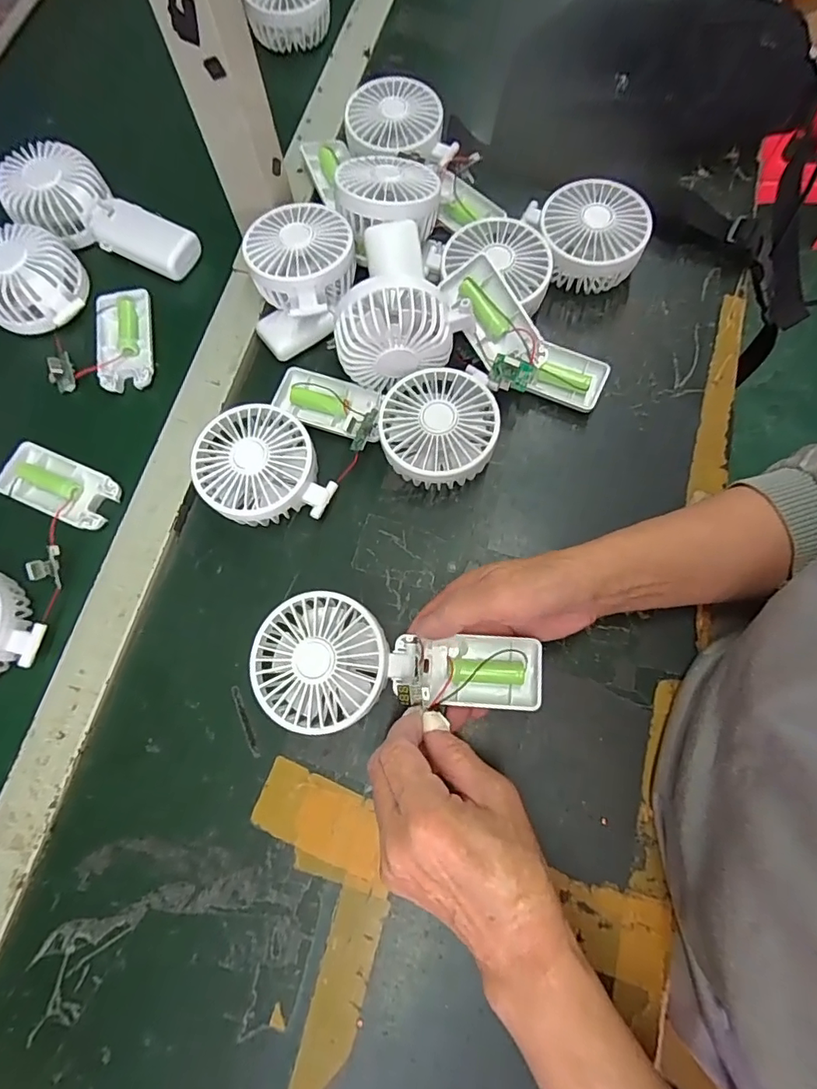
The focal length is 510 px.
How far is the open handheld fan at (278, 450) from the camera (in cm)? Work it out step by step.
Edges: (196, 439), (375, 439)
Physical size ≈ 13.8 cm
Apparent size = 375 - 196 = 179 px
Distance from the camera = focal length × physical size / apparent size = 510 × 13.8 / 179 = 39.3 cm
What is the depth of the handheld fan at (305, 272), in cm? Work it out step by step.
Edges: (294, 202), (294, 357)
Physical size ≈ 12.8 cm
Apparent size = 357 - 202 = 155 px
Distance from the camera = focal length × physical size / apparent size = 510 × 12.8 / 155 = 42.1 cm
